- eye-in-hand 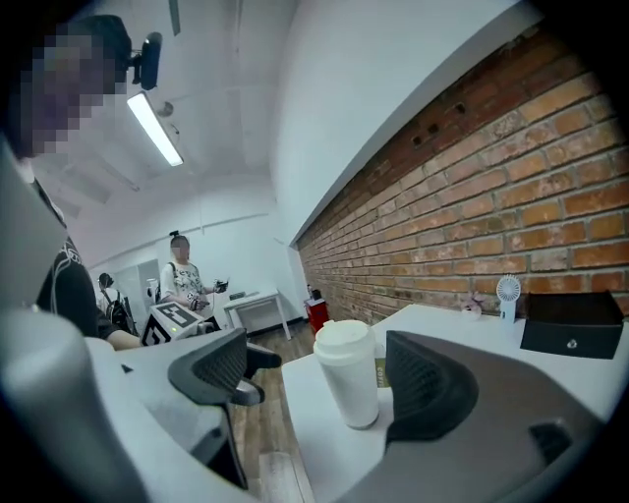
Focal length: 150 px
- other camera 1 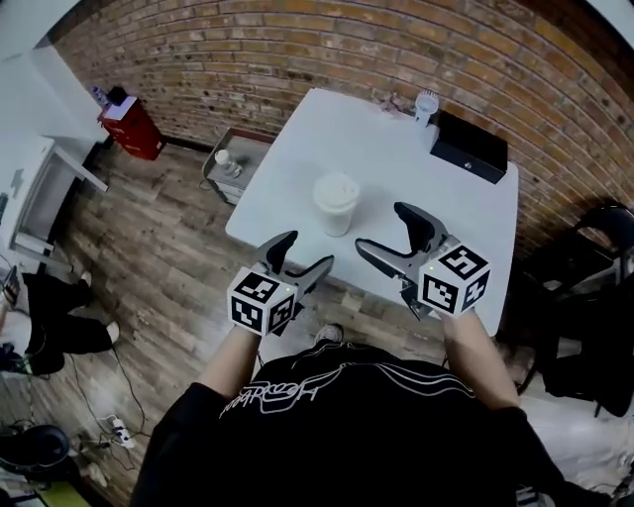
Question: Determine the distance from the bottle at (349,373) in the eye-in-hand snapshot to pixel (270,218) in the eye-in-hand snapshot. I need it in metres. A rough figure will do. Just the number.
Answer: 2.7

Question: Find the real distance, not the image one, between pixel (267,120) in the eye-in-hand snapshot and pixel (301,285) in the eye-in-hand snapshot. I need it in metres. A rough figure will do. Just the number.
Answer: 2.7

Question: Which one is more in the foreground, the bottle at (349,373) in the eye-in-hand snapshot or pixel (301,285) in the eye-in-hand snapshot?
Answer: bottle at (349,373) in the eye-in-hand snapshot

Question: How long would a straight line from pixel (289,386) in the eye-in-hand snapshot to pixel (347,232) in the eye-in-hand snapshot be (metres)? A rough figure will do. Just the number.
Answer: 0.9

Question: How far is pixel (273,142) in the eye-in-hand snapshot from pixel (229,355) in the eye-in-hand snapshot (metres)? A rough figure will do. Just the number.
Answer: 2.5

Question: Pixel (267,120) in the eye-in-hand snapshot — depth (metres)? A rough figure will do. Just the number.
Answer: 1.6

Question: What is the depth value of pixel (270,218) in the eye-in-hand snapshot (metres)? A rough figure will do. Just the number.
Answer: 2.6

